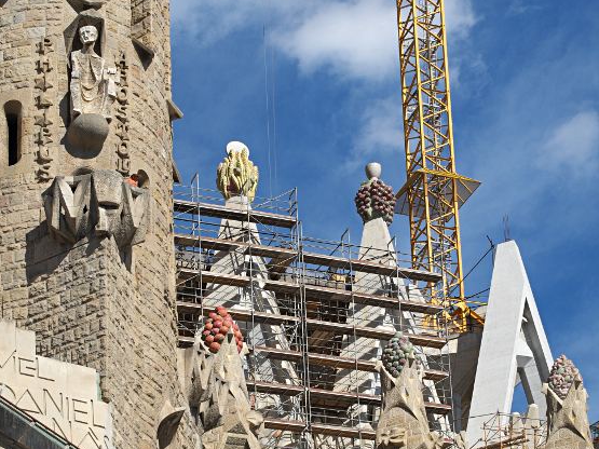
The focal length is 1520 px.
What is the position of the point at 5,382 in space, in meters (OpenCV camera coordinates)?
(-4.64, 2.50, 24.08)

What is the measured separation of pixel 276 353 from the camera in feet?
154

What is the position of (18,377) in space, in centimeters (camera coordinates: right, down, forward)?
(-448, 244, 2435)

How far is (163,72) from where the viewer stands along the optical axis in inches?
1274

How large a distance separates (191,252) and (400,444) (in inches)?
516

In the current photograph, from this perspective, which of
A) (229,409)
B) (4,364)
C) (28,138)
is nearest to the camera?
(4,364)

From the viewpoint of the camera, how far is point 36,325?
26913 mm

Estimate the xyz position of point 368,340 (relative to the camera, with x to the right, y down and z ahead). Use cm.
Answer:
(233, 392, 5144)

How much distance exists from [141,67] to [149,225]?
336 cm

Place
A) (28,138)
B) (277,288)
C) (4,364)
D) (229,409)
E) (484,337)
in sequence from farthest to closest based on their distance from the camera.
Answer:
(484,337), (277,288), (229,409), (28,138), (4,364)

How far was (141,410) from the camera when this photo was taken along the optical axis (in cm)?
2767

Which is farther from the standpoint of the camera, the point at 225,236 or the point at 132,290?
the point at 225,236

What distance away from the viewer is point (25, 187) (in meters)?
28.2

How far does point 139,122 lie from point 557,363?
21.5 m

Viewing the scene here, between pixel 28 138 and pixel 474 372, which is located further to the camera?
pixel 474 372

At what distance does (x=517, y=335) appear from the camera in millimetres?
57143

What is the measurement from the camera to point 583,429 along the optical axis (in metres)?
42.3

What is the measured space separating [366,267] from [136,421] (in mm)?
25780

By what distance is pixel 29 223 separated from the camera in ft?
91.5

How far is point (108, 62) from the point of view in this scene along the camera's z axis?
30012 mm

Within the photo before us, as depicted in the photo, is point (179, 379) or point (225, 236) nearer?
point (179, 379)

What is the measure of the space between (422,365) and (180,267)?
329 inches

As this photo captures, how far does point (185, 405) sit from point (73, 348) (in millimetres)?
5065
